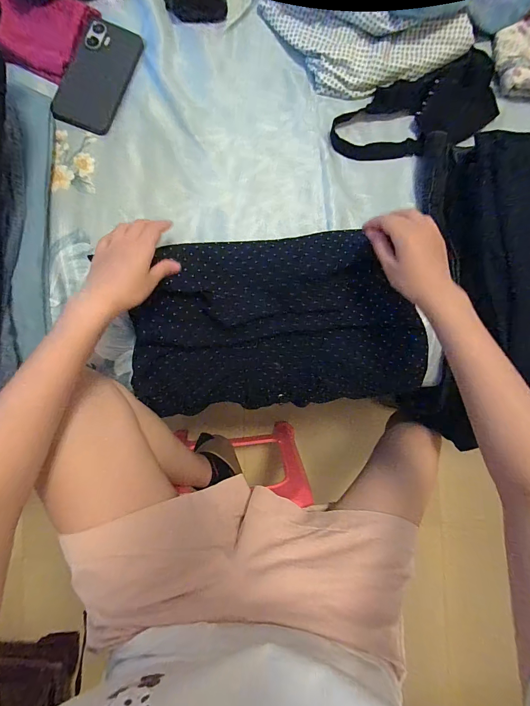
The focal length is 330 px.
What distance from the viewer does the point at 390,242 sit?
37.6 centimetres

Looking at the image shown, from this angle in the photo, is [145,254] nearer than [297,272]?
Yes

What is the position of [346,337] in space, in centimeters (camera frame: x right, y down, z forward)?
(11.6, -2.2, 46.9)

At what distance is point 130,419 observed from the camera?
429 mm

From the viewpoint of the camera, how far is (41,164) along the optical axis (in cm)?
42.9

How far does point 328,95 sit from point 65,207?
1.388 feet

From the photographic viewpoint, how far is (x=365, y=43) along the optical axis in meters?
0.493

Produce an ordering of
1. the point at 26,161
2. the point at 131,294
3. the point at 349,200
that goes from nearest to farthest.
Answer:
the point at 131,294 → the point at 26,161 → the point at 349,200

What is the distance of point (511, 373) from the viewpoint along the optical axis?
1.032 ft

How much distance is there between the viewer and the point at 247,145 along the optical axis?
0.493 meters

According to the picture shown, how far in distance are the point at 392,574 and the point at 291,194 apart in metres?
0.560

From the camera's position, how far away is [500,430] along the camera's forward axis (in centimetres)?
30.8

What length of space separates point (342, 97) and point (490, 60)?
254mm

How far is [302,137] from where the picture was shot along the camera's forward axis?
0.499 meters

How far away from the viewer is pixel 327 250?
1.485 feet

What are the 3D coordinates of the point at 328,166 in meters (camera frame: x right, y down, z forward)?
(0.097, -0.285, 0.500)

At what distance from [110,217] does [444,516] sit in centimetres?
114.8

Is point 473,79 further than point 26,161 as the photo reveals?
Yes

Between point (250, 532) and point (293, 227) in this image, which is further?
point (293, 227)

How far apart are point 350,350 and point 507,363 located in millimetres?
194

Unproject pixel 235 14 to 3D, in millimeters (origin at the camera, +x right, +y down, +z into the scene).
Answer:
(-46, -522, 505)

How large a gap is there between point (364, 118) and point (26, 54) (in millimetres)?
481

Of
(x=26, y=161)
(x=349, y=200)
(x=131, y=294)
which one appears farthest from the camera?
(x=349, y=200)
